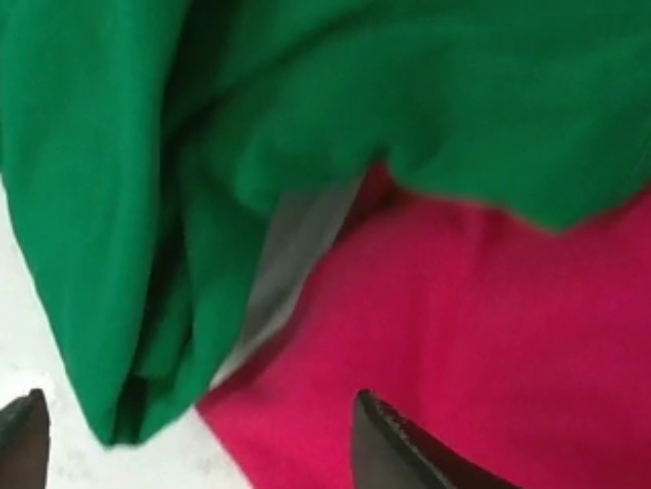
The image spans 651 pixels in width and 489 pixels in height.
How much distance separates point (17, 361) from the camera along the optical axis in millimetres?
282

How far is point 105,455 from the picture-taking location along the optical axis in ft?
0.895

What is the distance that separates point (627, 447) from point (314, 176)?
92mm

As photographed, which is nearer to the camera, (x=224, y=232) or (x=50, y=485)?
(x=224, y=232)

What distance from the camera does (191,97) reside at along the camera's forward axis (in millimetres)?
176

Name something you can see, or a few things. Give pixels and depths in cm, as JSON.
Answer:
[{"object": "green t-shirt", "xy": [234, 62], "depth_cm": 17.2}, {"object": "magenta-red t-shirt", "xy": [582, 348], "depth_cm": 18.8}]

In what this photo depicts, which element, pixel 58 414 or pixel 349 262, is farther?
pixel 58 414

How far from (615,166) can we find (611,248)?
0.022 meters

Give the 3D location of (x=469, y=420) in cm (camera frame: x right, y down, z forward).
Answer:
(3.5, 4.4, 20.2)

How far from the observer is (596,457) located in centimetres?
18.9

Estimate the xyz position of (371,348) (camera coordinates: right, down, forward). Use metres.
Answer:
(0.012, 0.028, 0.214)

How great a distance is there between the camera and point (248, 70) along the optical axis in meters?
0.172

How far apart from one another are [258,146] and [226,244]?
2.6cm

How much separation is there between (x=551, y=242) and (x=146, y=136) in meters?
0.093

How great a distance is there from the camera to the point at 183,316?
19.6 centimetres

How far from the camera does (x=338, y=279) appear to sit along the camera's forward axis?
217 mm

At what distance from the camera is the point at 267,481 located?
0.747 ft

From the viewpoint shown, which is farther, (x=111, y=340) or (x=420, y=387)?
(x=420, y=387)
